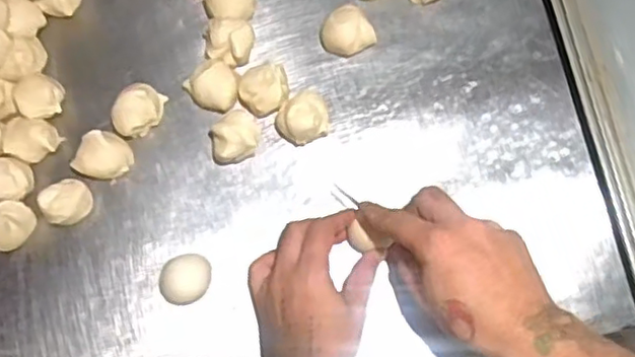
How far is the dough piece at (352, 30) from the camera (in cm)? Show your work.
Endpoints: (321, 44), (368, 19)
True span ≈ 4.8 cm
Span in the image = sqrt((368 - 321)^2 + (44 - 19)^2) = 53 px
Focal length ≈ 650 px
Depth = focal length * true span / span in the image = 650 * 4.8 / 53 = 58.9 cm
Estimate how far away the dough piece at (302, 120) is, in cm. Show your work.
Endpoints: (303, 89), (303, 145)
True span ≈ 4.9 cm
Span in the image = 145 - 89 = 56 px
Depth = focal length * true span / span in the image = 650 * 4.9 / 56 = 56.9 cm
